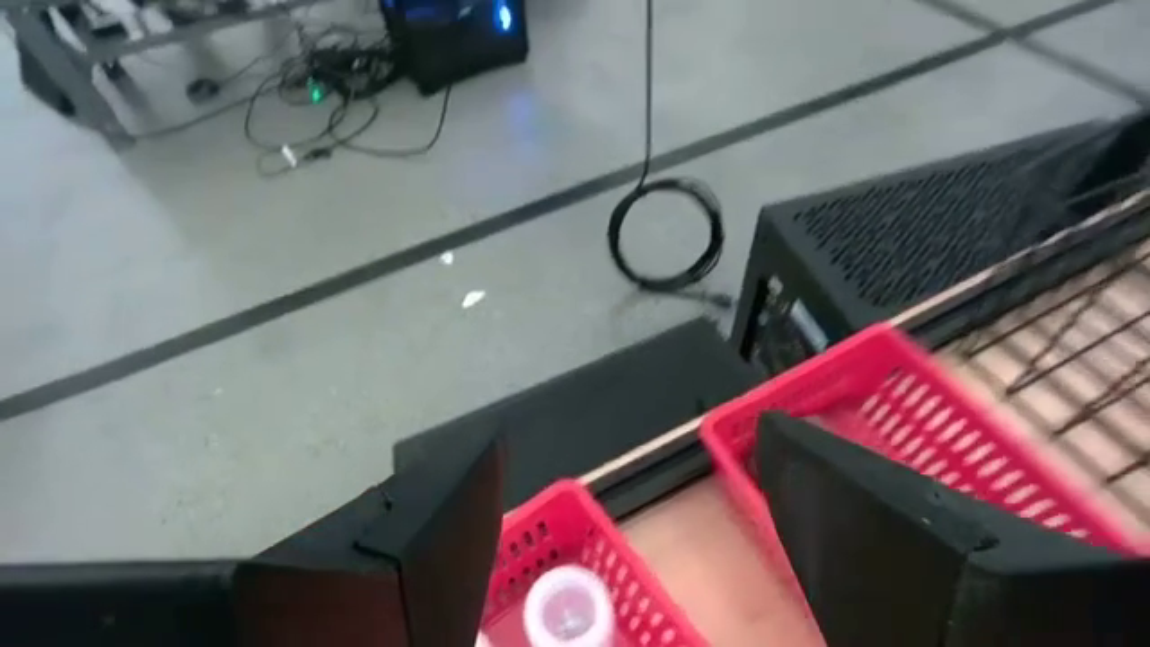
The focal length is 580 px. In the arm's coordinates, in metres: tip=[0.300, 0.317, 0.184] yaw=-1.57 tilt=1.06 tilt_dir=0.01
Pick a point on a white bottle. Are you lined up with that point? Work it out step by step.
White bottle: at (568, 611)
Spot straight below the gripper: (617, 613)
Offset right in the picture ~ -0.016 m
Offset up in the picture ~ 0.000 m
Picture right, in the arm's axes = (cos(yaw), sin(yaw)) = (cos(-1.57), sin(-1.57)) = (0.001, -1.000)
Picture up, in the arm's axes = (-sin(yaw), cos(yaw)) = (1.000, 0.001)
Move = offset right * picture right + offset up * picture up = -0.016 * (0.001, -1.000) + 0.000 * (1.000, 0.001) = (0.000, 0.016) m
New position = tip + move = (0.300, 0.317) + (0.000, 0.016) = (0.300, 0.333) m
Length of the move = sqrt(0.000**2 + 0.016**2) = 0.016 m
Lined up (within 0.02 m)? 0.016 < 0.02, so yes
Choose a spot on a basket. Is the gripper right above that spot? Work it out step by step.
Basket: at (561, 531)
Spot straight below the gripper: (617, 613)
Offset right in the picture ~ -0.021 m
Offset up in the picture ~ 0.040 m
Picture right, in the arm's axes = (cos(yaw), sin(yaw)) = (cos(-1.57), sin(-1.57)) = (0.001, -1.000)
Picture up, in the arm's axes = (-sin(yaw), cos(yaw)) = (1.000, 0.001)
Move = offset right * picture right + offset up * picture up = -0.021 * (0.001, -1.000) + 0.040 * (1.000, 0.001) = (0.040, 0.021) m
New position = tip + move = (0.300, 0.317) + (0.040, 0.021) = (0.340, 0.338) m
Length of the move = sqrt(0.040**2 + 0.021**2) = 0.045 m
Lined up (within 0.02 m)? 0.045 >= 0.02, so no
